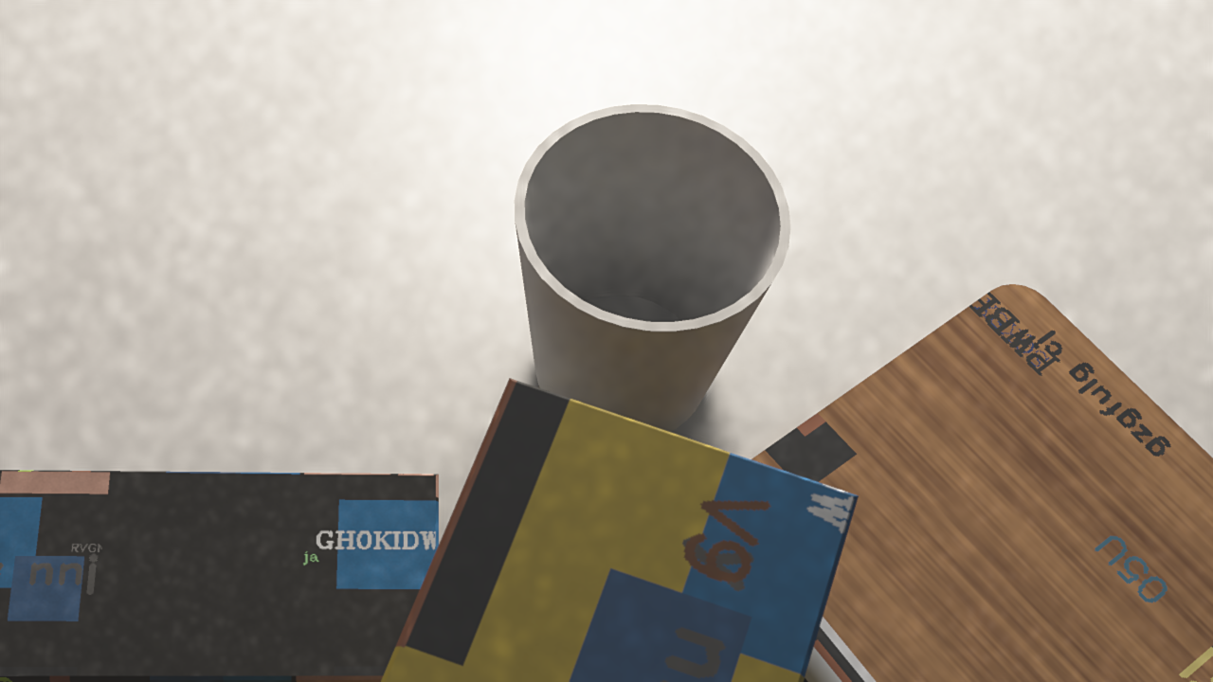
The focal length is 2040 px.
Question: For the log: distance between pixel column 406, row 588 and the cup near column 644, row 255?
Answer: 17.2 cm

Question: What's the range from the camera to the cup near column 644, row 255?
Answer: 65.9 cm

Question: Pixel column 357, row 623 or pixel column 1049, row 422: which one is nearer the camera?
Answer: pixel column 357, row 623

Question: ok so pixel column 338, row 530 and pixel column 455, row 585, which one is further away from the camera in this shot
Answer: pixel column 338, row 530

